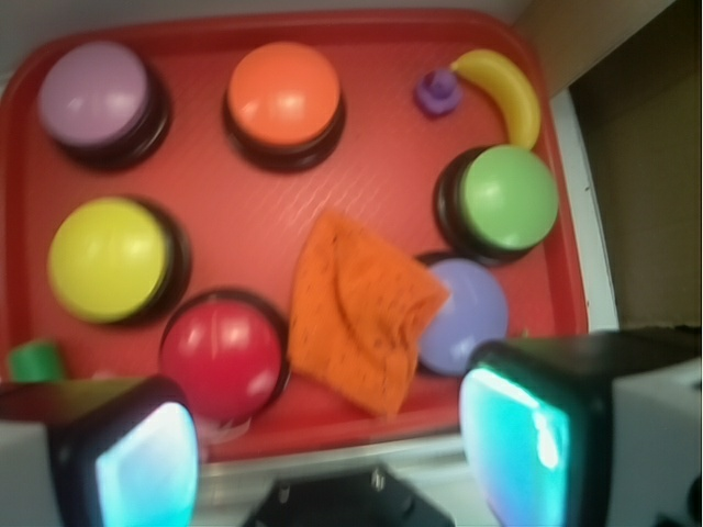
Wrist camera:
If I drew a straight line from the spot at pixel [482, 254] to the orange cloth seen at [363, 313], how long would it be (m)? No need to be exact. 0.10 metres.
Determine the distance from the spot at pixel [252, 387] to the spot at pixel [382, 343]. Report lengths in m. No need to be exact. 0.08 metres.
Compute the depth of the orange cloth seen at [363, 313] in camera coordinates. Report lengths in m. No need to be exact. 0.22 metres.
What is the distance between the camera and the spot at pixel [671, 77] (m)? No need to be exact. 0.23 metres.
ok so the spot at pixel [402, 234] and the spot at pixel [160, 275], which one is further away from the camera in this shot The spot at pixel [402, 234].
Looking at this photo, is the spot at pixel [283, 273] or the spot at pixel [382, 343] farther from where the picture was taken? The spot at pixel [283, 273].
